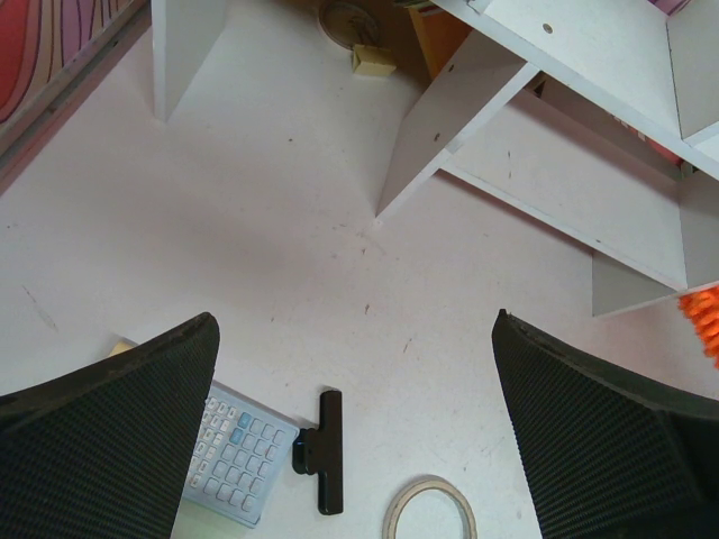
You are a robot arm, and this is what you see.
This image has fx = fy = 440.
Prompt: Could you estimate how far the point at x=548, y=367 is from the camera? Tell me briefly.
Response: Approximately 105 millimeters.

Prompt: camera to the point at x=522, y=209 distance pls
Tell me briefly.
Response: Maybe 419 millimeters.

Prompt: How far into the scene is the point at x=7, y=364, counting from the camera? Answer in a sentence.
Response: I'd estimate 320 millimeters.

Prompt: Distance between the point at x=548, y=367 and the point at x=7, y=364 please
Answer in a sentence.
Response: The distance is about 374 millimeters.

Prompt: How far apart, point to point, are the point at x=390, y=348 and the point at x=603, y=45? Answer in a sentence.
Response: The distance is about 309 millimeters.

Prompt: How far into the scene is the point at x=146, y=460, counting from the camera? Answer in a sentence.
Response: That's 99 millimeters.

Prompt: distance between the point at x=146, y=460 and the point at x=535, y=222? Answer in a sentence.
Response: They're about 576 millimeters apart.

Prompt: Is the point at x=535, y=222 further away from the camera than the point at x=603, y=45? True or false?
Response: True

